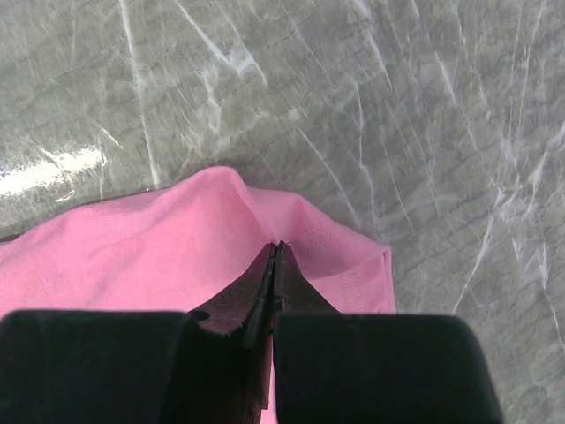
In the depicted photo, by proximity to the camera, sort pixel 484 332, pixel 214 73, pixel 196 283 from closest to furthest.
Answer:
1. pixel 214 73
2. pixel 196 283
3. pixel 484 332

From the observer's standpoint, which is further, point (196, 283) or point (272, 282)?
point (196, 283)

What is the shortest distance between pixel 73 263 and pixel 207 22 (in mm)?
112

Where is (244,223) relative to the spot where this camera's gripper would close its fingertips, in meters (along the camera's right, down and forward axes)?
(-0.015, -0.013, 0.008)

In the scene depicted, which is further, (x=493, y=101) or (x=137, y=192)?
(x=493, y=101)

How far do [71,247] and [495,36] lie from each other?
21.6cm

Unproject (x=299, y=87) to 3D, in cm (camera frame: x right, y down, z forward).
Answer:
(0.4, -5.3, 15.0)

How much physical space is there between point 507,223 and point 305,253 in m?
0.122

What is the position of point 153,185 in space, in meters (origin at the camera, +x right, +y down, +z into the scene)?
(-0.057, -0.011, 0.145)

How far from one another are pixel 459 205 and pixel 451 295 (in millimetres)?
54

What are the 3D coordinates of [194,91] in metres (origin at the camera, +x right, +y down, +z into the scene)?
(-0.038, -0.048, 0.140)

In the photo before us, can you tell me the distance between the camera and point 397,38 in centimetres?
15.6

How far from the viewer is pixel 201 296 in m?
0.164

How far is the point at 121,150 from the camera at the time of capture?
0.139 m

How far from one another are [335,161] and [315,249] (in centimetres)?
4.3

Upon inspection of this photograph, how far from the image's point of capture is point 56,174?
0.135m

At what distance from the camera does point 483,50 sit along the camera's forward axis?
167 millimetres

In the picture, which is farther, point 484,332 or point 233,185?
point 484,332

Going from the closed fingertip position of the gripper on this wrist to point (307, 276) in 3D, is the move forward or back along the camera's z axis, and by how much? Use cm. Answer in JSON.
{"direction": "forward", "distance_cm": 2.3}

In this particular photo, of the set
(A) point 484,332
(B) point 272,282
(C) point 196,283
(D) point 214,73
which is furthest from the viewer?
(A) point 484,332

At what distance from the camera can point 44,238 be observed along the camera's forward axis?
137 mm

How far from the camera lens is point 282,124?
153mm

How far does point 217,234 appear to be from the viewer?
0.157 meters

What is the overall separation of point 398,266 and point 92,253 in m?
0.148

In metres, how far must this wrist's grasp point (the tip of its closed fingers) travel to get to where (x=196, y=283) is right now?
0.042

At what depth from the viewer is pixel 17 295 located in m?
0.141

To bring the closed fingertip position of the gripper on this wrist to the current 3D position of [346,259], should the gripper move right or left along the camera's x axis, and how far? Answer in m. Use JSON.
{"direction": "right", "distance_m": 0.034}
